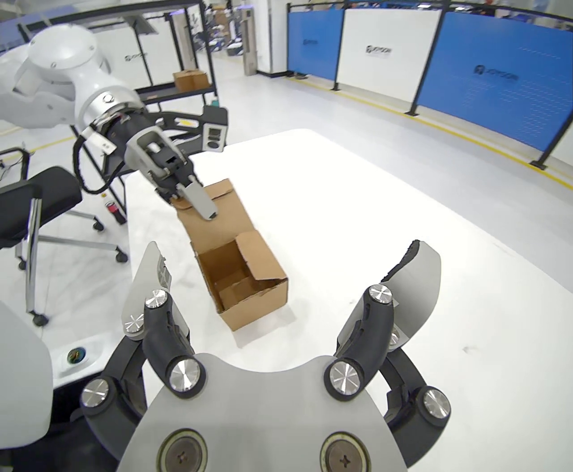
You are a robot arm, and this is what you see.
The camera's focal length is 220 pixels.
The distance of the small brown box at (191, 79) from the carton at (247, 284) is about one hundred thirty-two centimetres.
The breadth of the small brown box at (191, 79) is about twelve centimetres.
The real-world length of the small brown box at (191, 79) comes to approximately eighteen centimetres.
